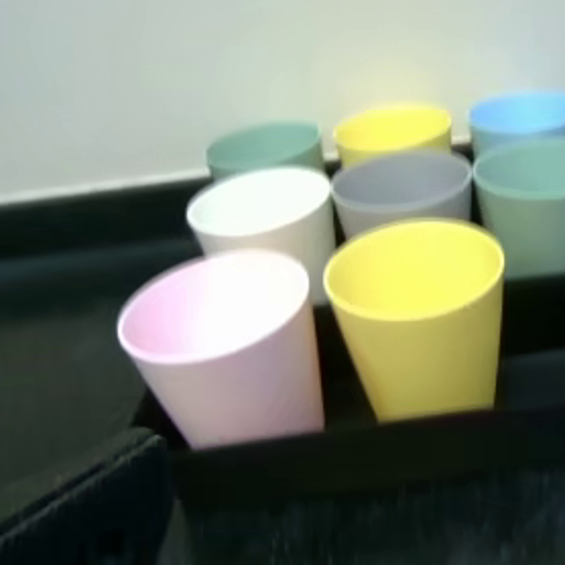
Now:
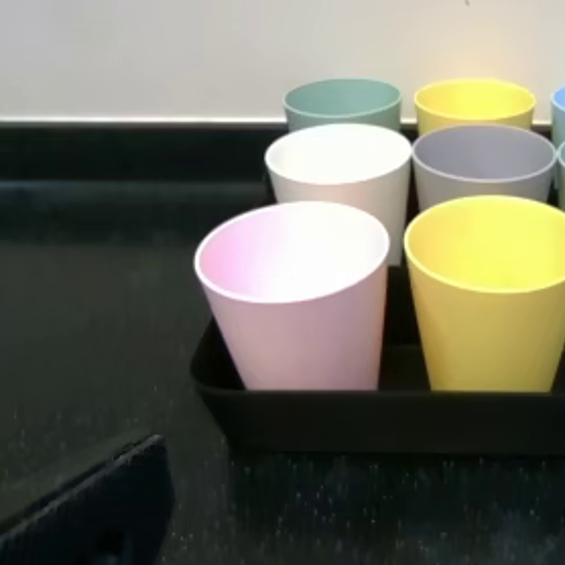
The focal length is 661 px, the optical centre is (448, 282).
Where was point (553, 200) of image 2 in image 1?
[476, 217]
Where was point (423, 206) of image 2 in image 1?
[344, 242]
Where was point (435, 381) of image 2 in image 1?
[379, 412]
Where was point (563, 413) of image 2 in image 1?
[504, 425]
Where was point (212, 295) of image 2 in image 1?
[139, 362]
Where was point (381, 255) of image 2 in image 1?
[301, 297]
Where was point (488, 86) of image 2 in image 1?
[405, 112]
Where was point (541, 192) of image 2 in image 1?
[462, 211]
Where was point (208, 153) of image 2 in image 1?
[141, 215]
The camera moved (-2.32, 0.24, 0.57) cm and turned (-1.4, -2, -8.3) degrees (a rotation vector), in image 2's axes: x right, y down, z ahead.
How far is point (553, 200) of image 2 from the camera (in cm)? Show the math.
Same point in image 1: (476, 217)
Lens distortion: small
With the camera's turn undone = (476, 217) rotated by (1.4, 2, 8.3) degrees = (509, 207)
Shift in x = 509 - 553 = -44 px
Pixels from centre = 509 - 448 = 61 px
Depth = (focal length * move right - pixels from centre * move ahead) / shift = (661 * (-2.32) - 61 * 0.57) / (-44) = (-1533.52 - 34.77) / (-44) = -1568.29 / (-44) = 35.6 cm
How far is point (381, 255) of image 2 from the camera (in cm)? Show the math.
Same point in image 1: (301, 297)
Lens distortion: small
With the camera's turn undone = (301, 297) rotated by (1.4, 2, 8.3) degrees = (325, 261)
Shift in x = 325 - 381 = -56 px
Pixels from centre = 325 - 448 = -123 px
Depth = (focal length * move right - pixels from centre * move ahead) / shift = (661 * (-2.32) - (-123) * 0.57) / (-56) = (-1533.52 - (-70.11)) / (-56) = -1463.41 / (-56) = 26.1 cm
